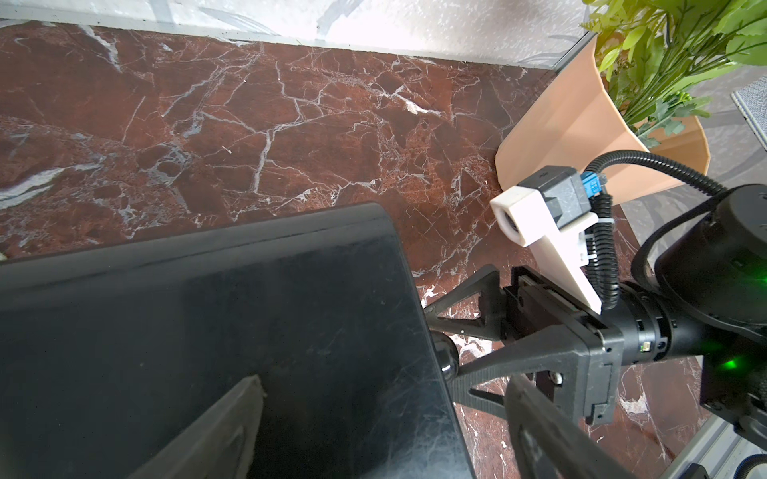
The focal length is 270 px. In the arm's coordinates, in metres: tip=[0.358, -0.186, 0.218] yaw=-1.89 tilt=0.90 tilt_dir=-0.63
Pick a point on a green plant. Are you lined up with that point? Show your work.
Green plant: at (667, 44)
Where the gripper would land if it went straight down: (363, 384)
Error right in the image ≈ 0.304 m
Error up in the image ≈ 0.286 m
Image right, in the arm's axes = (cos(yaw), sin(yaw)) = (cos(-1.89), sin(-1.89)) = (-0.314, -0.949)
Image up, in the arm's axes = (-sin(yaw), cos(yaw)) = (0.949, -0.314)
Move = error right × image right + error up × image up = 0.304 × (-0.314, -0.949) + 0.286 × (0.949, -0.314) = (0.176, -0.378) m
New position = tip + move = (0.358, -0.186) + (0.176, -0.378) = (0.534, -0.564) m
Distance to move = √(0.176² + (-0.378)²) = 0.417 m
Lined up (within 0.02 m)? 0.417 ≥ 0.02, so no
